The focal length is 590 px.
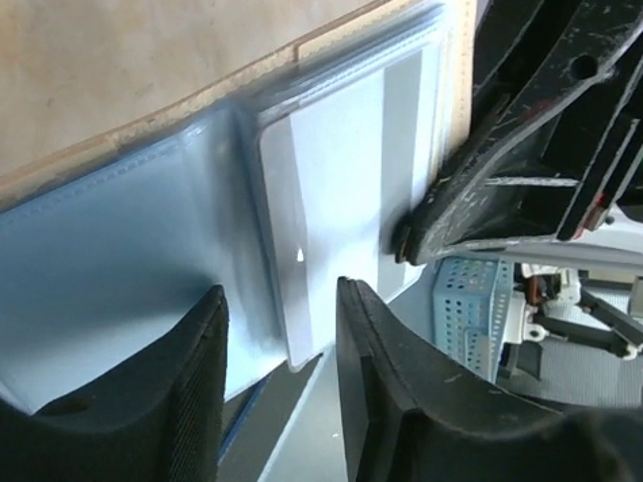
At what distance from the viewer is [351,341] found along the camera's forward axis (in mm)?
122

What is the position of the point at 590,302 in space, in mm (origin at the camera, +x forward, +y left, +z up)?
(1390, -621, -141)

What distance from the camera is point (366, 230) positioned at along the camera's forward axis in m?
0.163

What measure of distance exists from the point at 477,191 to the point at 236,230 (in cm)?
8.7

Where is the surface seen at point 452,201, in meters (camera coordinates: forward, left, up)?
(0.173, -0.038, 0.012)

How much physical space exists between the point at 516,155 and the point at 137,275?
13.4 centimetres

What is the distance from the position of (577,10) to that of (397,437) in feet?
0.530

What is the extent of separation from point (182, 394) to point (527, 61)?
167 mm

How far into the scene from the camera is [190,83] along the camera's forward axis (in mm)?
275

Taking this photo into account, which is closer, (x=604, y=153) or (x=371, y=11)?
(x=371, y=11)

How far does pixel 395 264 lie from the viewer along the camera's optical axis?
184 millimetres

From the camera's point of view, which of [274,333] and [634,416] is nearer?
[634,416]

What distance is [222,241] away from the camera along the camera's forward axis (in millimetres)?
131

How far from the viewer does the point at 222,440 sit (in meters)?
0.336

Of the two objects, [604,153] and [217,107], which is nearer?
[217,107]

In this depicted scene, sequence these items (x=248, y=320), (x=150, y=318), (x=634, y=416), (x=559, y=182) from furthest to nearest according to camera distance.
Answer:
1. (x=559, y=182)
2. (x=248, y=320)
3. (x=150, y=318)
4. (x=634, y=416)

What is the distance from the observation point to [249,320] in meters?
0.154

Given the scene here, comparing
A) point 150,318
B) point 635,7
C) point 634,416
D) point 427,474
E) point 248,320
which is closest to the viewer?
point 634,416

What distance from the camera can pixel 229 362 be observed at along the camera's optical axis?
0.514 feet

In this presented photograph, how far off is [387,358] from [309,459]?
15.26 inches

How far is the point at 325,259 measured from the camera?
0.511ft

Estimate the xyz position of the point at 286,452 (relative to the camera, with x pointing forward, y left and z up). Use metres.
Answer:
(0.417, 0.026, -0.149)

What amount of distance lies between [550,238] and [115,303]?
0.164 m
